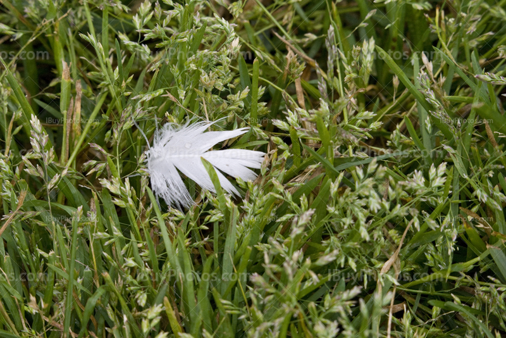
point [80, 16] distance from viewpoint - 11 inches
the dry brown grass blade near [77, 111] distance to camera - 11 inches
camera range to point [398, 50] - 12 inches
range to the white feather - 10 inches
